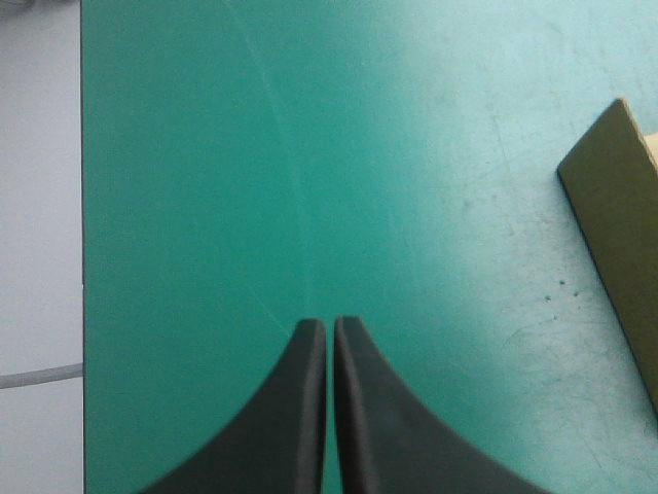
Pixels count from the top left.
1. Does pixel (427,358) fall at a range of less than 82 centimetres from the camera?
Yes
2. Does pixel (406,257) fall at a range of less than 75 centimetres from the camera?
Yes
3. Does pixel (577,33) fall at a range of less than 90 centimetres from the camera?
Yes
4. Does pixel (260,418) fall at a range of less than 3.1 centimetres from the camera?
No
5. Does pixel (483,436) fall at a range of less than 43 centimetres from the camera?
Yes
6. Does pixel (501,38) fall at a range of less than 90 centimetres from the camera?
Yes
